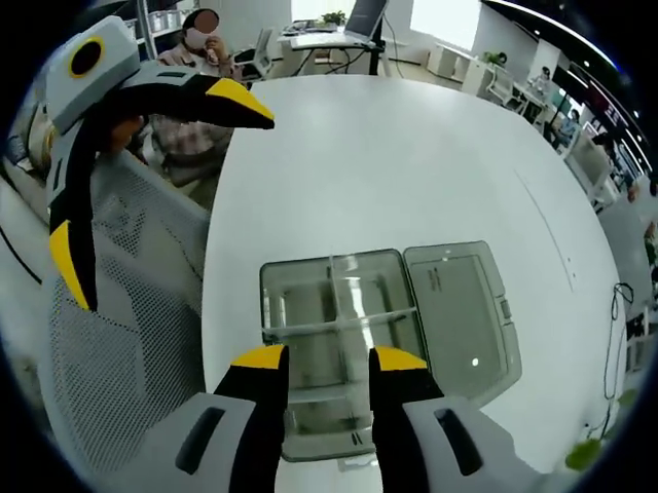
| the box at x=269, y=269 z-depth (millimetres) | 167 |
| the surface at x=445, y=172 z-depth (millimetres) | 292 |
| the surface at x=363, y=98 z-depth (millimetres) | 407 |
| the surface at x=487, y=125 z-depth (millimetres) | 413 |
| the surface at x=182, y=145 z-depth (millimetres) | 685 |
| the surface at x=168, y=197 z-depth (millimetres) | 193 |
